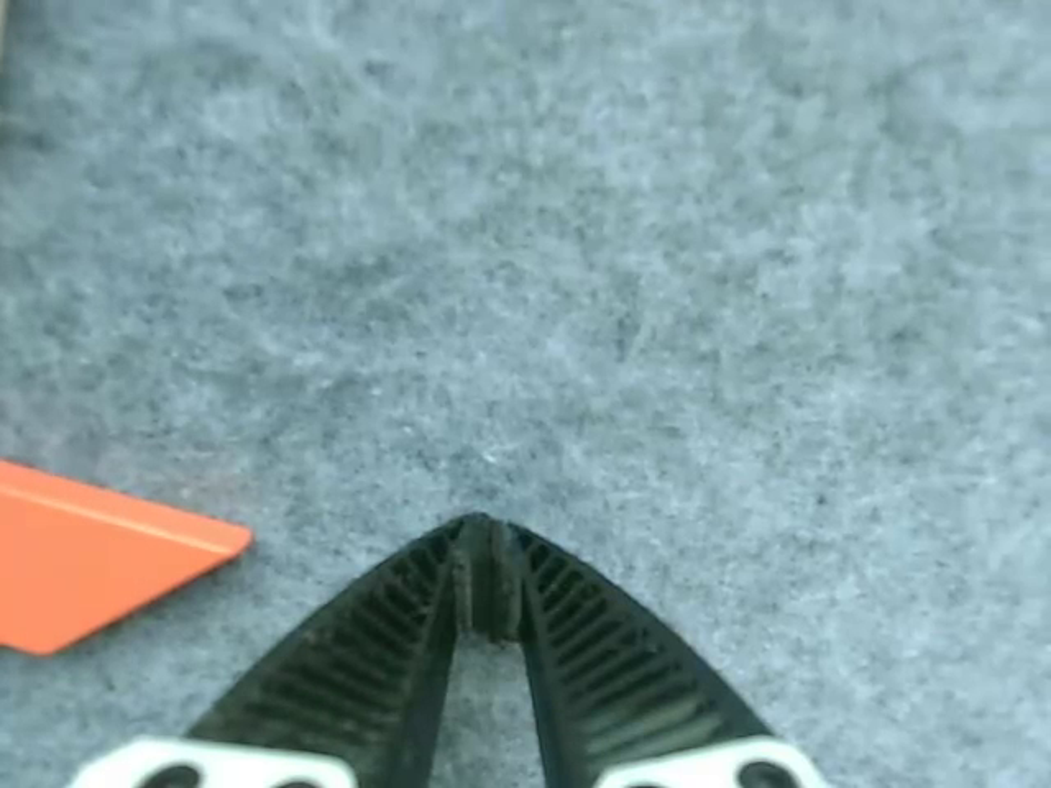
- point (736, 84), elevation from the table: 0.0 cm
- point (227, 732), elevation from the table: 4.1 cm
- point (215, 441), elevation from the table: 0.0 cm
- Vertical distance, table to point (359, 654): 2.9 cm
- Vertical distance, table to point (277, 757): 4.6 cm
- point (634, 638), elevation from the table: 2.6 cm
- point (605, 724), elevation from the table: 3.8 cm
